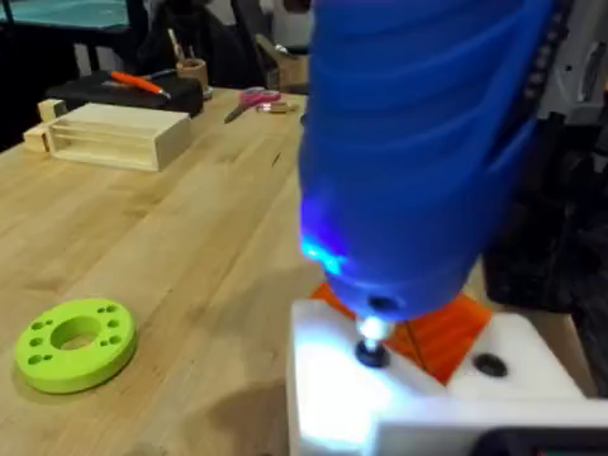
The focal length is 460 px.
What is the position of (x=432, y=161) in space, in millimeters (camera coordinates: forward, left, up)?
(104, -28, 15)

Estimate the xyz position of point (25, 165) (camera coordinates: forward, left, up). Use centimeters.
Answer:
(65.3, 41.0, 9.3)

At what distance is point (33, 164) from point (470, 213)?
2.319 feet

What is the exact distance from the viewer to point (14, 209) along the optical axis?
1.781 feet

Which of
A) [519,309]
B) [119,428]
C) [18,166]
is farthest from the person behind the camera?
[18,166]

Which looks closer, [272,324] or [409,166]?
[409,166]

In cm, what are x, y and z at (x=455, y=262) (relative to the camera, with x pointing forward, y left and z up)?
(11.5, -3.7, -0.9)

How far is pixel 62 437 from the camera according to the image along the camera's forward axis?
296mm

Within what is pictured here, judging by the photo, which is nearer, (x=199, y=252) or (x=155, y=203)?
(x=199, y=252)

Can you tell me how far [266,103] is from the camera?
0.908 m

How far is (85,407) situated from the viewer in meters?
0.317

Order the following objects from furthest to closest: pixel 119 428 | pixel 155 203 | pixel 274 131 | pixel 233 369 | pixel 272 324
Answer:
pixel 274 131, pixel 155 203, pixel 272 324, pixel 233 369, pixel 119 428

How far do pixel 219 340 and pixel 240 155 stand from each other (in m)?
0.387

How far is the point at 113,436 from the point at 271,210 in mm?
320

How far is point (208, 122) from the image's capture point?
2.704 ft

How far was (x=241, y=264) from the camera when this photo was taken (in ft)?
1.540

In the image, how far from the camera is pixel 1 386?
32.7 centimetres

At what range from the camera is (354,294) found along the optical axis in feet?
0.346

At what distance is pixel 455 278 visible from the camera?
0.114 m

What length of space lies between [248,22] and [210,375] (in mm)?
1365

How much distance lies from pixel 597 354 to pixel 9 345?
1.526 metres

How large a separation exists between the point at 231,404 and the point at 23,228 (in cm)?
34.9

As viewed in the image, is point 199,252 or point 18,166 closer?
point 199,252
